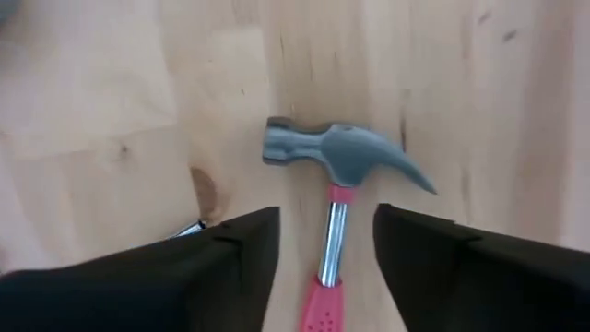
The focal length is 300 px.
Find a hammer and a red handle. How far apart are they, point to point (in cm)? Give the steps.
Hammer: at (345, 147), depth ≈ 11.9 cm
Red handle: at (328, 312), depth ≈ 15.0 cm
Difference across the image ≈ 8.1 cm
Depth difference = 15.0 − 11.9 = 3.1 cm
Distance = √(difference across the image² + depth difference²) = √(8.1² + 3.1²) = 8.7 cm
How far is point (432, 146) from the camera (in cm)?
13.5
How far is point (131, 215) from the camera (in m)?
0.145
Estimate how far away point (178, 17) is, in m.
0.123
